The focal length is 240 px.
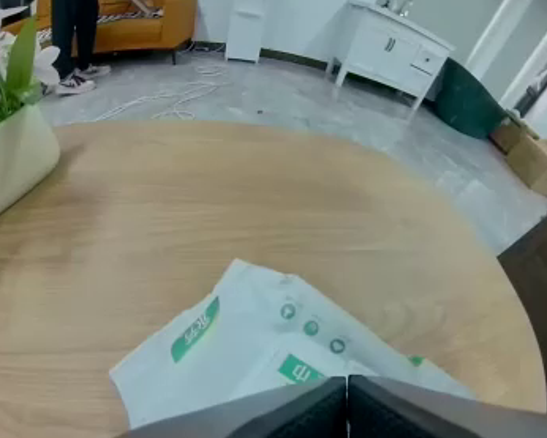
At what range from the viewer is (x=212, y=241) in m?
0.208

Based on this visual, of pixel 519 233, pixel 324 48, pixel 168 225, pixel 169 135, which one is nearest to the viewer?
pixel 168 225

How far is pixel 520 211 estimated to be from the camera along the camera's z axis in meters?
1.440

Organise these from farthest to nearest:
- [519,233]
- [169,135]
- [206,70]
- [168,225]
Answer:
[206,70], [519,233], [169,135], [168,225]

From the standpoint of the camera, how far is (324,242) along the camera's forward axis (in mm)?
224

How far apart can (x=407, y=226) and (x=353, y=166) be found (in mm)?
124

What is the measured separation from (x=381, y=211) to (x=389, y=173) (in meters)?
0.112

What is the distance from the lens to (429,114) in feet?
8.002

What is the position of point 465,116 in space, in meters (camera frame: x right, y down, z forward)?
(2.185, -1.382, 2.230)

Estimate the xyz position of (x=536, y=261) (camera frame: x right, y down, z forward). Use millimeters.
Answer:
(525, 63, 289)

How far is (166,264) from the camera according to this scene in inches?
7.39

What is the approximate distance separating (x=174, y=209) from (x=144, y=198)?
3.6 centimetres

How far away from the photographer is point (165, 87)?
1.600 metres

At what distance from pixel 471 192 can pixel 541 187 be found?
1.983 m

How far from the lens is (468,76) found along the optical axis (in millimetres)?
1883

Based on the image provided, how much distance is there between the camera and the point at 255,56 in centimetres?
217.3

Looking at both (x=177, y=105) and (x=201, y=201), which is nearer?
(x=201, y=201)

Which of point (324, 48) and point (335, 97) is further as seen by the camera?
point (324, 48)

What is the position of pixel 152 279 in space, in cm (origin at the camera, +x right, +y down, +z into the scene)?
(-9.3, 4.2, 17.8)

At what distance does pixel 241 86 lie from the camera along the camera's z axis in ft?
5.713

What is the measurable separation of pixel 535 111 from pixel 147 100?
5.540 meters

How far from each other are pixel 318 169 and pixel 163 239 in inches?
7.95

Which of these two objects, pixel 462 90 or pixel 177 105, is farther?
pixel 462 90
